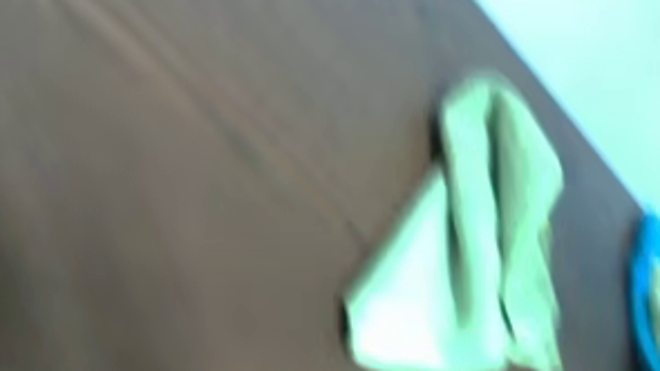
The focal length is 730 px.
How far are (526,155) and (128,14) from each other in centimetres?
28.8

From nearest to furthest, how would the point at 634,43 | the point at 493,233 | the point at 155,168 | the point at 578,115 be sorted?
the point at 155,168 → the point at 493,233 → the point at 634,43 → the point at 578,115

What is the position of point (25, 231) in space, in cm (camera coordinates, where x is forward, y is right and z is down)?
(23.5, -9.7, 1.5)

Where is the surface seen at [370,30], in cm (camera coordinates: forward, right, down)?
(46.2, 2.6, -9.8)

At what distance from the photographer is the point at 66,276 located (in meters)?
0.24

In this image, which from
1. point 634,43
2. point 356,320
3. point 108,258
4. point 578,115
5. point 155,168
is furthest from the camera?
point 578,115

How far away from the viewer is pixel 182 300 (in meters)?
0.28

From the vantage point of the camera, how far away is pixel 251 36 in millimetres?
364

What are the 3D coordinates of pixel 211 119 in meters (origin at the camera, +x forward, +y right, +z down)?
(0.320, -0.051, -0.029)

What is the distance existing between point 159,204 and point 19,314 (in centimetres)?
7.2

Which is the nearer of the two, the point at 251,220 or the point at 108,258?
the point at 108,258

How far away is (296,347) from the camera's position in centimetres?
31.6

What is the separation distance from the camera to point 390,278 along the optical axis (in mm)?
380

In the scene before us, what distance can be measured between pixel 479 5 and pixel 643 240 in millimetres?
321

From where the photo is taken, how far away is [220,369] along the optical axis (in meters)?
0.28

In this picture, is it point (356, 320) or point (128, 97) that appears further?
point (356, 320)

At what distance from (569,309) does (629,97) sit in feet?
0.92

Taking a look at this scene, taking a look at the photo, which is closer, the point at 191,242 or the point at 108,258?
the point at 108,258

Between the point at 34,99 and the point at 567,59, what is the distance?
58.1 centimetres

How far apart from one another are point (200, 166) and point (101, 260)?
6.7cm

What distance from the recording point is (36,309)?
229 millimetres

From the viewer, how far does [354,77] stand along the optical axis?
1.404ft

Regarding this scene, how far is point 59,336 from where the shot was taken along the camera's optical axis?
23.2 centimetres
